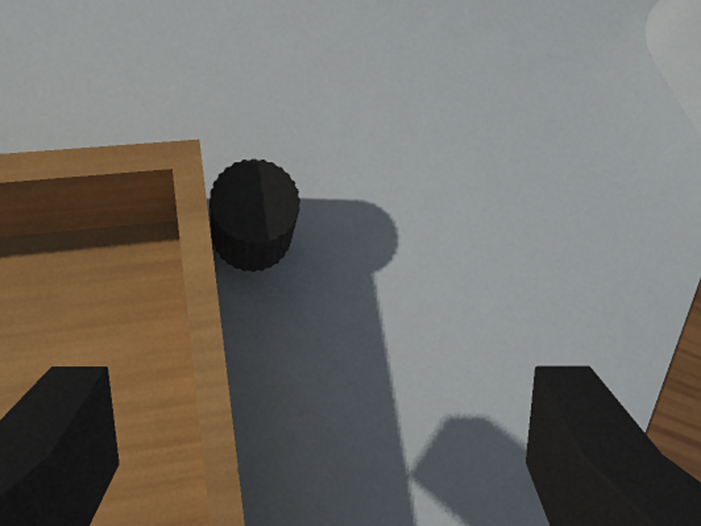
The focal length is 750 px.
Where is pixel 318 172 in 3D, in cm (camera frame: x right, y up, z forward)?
(-0.9, 2.7, 22.2)

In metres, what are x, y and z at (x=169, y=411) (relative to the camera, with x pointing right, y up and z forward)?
(-0.046, -0.038, 0.194)

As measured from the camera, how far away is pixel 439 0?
0.24 meters

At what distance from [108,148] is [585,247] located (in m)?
0.14

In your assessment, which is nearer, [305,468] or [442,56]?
[305,468]

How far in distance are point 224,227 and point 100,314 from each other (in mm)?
43

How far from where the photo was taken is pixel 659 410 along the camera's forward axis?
0.22 m

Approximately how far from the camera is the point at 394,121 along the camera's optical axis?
23.0 centimetres

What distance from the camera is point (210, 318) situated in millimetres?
166

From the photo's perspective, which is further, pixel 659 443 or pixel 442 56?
pixel 442 56

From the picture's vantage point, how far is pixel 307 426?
0.660 ft

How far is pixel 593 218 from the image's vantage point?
232mm

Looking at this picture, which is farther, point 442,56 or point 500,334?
point 442,56

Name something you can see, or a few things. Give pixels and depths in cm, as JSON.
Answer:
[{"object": "cap", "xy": [253, 214], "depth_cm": 18.7}]

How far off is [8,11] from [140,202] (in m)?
0.08

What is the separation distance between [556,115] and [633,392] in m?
0.09

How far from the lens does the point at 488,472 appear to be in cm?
20.5

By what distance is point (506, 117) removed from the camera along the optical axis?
23.7 centimetres
